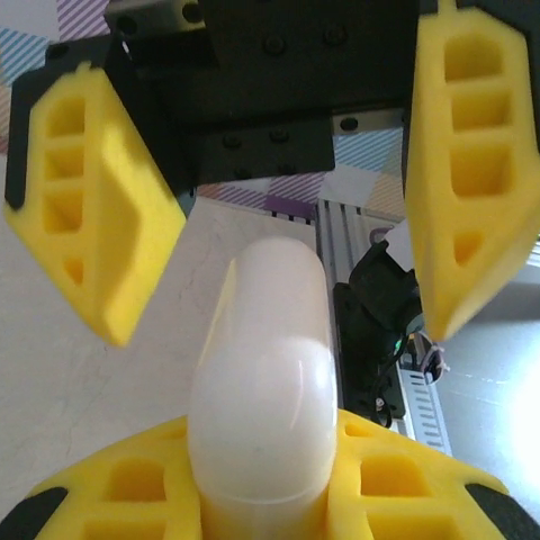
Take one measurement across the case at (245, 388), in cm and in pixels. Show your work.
Real span ≈ 2.0 cm
Opposite edges: (192, 388), (335, 388)
Span in pixels = 335 - 192 = 143 px
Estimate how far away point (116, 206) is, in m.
0.105
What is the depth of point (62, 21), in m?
0.618
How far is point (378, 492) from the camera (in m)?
0.070
